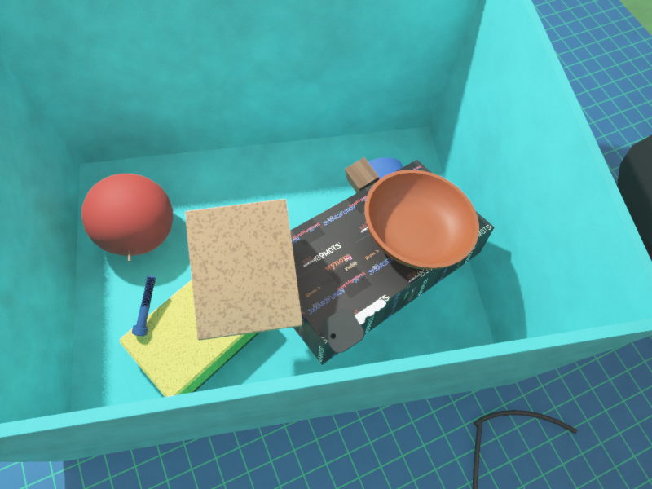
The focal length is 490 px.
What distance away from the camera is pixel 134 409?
22.3 cm

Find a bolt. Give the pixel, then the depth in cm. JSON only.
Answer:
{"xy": [144, 308], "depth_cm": 40.7}

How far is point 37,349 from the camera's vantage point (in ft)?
1.248

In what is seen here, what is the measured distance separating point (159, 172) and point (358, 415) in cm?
32.2

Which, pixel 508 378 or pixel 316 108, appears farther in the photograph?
pixel 316 108

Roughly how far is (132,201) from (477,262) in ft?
1.072

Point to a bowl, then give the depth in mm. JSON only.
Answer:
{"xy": [421, 219], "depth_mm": 382}

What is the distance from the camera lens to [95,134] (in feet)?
1.587

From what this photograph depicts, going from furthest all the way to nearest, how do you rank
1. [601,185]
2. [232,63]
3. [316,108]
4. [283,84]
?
[316,108] > [283,84] > [232,63] > [601,185]

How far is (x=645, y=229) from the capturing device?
1.326ft

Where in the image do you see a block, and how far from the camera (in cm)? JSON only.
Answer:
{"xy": [361, 175], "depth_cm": 44.0}

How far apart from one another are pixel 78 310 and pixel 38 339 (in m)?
0.075

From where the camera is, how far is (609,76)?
615 millimetres

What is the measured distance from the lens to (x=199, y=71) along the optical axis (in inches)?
16.93

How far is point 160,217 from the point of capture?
43.9cm

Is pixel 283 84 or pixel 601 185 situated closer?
pixel 601 185

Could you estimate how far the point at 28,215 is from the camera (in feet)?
1.294

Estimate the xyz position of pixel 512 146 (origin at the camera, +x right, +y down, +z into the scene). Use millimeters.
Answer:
(147, -78, 386)

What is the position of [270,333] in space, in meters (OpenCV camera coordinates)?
(-0.052, 0.084, 0.459)

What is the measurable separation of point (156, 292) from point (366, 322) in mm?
226
